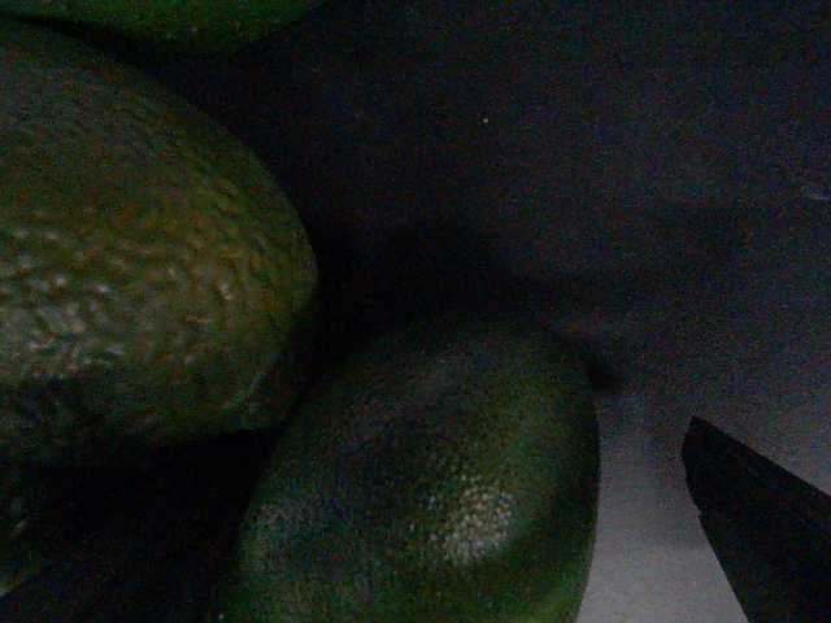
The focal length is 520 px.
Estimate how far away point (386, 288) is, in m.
0.119
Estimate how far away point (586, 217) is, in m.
0.113
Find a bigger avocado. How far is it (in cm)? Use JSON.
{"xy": [129, 245], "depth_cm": 6.5}
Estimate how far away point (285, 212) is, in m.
0.084
